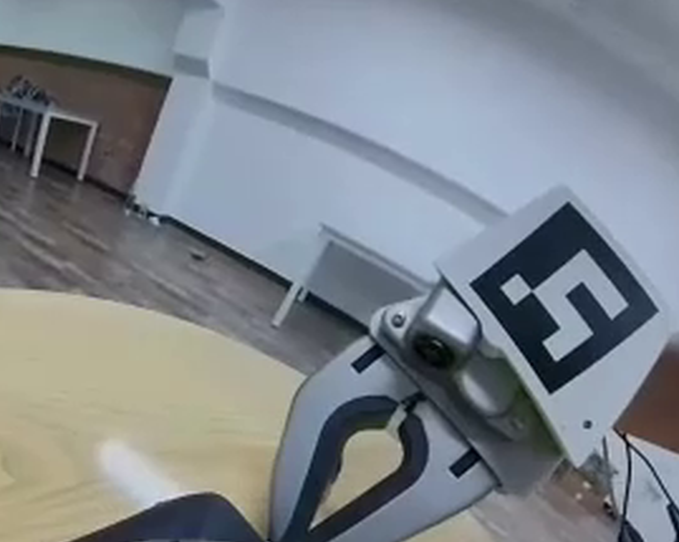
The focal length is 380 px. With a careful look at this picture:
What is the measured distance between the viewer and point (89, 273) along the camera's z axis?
1871mm

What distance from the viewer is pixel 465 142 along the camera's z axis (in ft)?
11.058

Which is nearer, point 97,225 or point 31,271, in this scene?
point 31,271

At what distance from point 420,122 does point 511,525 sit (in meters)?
2.945

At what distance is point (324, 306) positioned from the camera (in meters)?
3.711

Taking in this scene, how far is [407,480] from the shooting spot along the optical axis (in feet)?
0.541

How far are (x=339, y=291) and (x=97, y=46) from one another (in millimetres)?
3808

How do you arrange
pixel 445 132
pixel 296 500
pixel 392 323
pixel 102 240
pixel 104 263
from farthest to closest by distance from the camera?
pixel 445 132 → pixel 102 240 → pixel 104 263 → pixel 392 323 → pixel 296 500

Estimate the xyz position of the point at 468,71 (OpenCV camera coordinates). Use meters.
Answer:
(1.137, -1.631, 3.304)

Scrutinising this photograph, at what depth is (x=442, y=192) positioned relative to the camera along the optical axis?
3478 mm

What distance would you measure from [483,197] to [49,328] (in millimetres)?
3553

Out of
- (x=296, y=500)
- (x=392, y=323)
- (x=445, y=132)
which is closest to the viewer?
(x=296, y=500)

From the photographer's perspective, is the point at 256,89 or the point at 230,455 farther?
the point at 256,89

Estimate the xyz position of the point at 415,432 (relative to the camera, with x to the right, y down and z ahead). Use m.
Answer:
(0.038, 0.071, 0.173)

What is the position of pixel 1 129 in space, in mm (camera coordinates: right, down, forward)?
(-4220, -2237, 3771)

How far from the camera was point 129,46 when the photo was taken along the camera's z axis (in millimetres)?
3582

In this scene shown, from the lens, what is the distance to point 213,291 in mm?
2677

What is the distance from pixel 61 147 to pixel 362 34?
3532mm

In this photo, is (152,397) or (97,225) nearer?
(152,397)

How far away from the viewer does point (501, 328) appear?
15.9 cm

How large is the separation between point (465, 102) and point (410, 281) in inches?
69.98

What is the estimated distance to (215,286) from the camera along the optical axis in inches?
109.74

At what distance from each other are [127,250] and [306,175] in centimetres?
174.9
